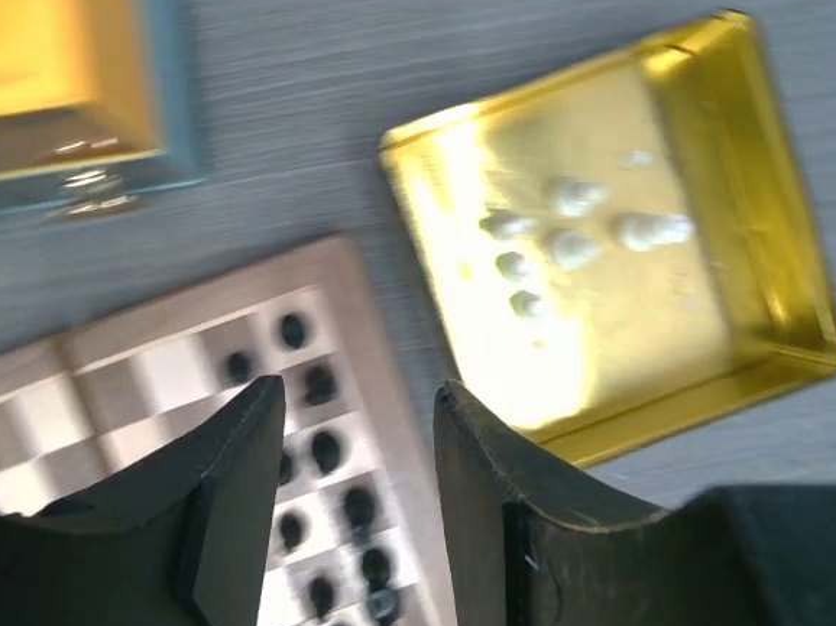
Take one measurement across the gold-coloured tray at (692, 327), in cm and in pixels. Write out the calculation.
Real size ≈ 17.0 cm
Opposite edges: (441, 314), (801, 184)
Size in the image = √((801 − 441)² + (314 − 184)²) = 383 px
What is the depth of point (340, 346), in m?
0.30
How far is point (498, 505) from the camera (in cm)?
7.6
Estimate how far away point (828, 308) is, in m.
0.28
